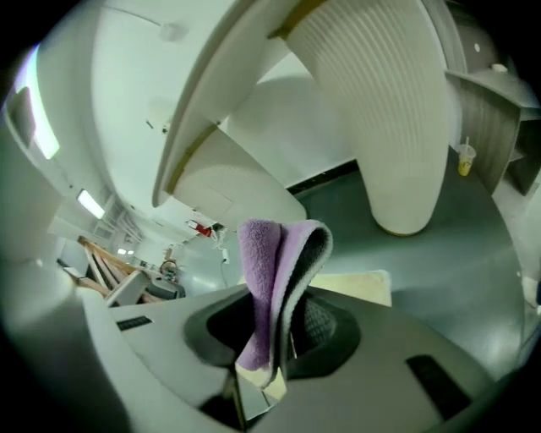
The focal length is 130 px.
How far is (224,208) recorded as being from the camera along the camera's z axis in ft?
1.712

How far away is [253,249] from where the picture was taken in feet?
0.272

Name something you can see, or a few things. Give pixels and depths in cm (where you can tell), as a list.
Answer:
- cloth (275, 271): 8.5 cm
- seat (360, 285)

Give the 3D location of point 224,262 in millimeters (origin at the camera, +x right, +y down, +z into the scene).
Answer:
(-528, 488, 1324)

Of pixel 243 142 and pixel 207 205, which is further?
pixel 243 142

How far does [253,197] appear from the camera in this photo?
551 millimetres

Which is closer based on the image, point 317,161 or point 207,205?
point 207,205

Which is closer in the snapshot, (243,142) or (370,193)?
(370,193)

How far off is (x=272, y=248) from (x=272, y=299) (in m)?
0.036

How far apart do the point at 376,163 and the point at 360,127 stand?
103 millimetres

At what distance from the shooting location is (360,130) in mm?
207

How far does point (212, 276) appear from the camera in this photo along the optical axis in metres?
1.399

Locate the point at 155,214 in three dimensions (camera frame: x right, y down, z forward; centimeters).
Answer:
(-259.3, -9.0, 224.8)

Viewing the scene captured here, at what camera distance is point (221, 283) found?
1.195 meters

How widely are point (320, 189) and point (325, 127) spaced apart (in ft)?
1.360

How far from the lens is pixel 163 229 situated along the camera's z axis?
10.231 ft

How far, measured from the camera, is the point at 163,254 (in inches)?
166.34

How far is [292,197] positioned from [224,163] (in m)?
0.464
